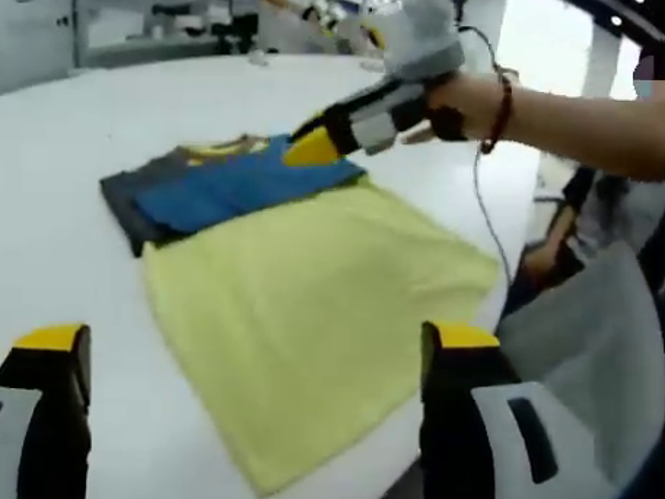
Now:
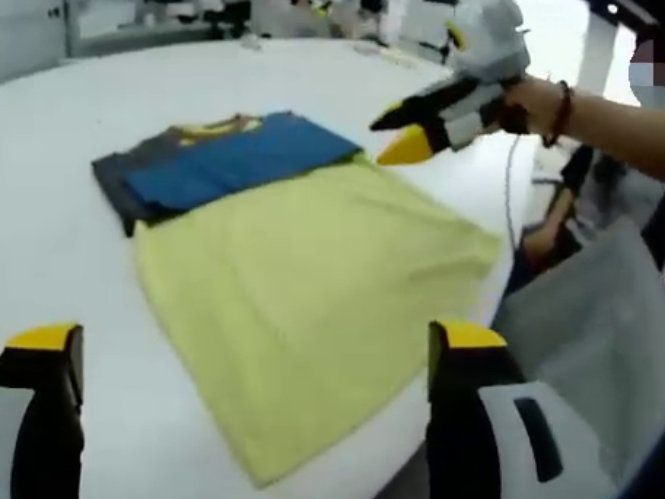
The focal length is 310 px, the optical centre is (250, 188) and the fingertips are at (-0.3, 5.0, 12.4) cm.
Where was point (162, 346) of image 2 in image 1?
[169, 363]
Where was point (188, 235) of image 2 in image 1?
[197, 257]
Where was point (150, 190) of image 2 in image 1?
[159, 210]
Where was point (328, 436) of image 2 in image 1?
[328, 449]
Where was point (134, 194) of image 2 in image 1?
[143, 214]
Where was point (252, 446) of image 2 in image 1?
[254, 455]
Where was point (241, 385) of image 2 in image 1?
[243, 397]
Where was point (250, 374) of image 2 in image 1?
[253, 388]
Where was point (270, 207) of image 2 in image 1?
[276, 230]
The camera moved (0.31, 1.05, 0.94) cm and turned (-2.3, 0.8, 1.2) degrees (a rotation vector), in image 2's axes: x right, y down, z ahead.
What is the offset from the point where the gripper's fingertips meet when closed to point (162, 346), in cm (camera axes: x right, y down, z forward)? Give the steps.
Same point in image 1: (169, 363)
Lens distortion: too large to triangulate
Depth ≈ 19.8 cm
Right of the camera ≈ -6.4 cm
Down from the camera ≈ 11.5 cm
From the fingertips = (right, down, depth) - fingertips = (-6.4, 11.5, 19.8) - (-0.3, 5.0, 12.4) = (-6.1, 6.5, 7.4) cm
If I closed now, would that point be between the fingertips? no
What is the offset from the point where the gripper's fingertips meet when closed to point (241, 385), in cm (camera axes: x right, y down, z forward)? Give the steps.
Same point in image 1: (243, 397)
Lens distortion: too large to triangulate
Depth ≈ 17.9 cm
Right of the camera ≈ -0.6 cm
Down from the camera ≈ 13.4 cm
From the fingertips = (right, down, depth) - fingertips = (-0.6, 13.4, 17.9) - (-0.3, 5.0, 12.4) = (-0.3, 8.4, 5.5) cm
If I closed now, would that point be between the fingertips? no
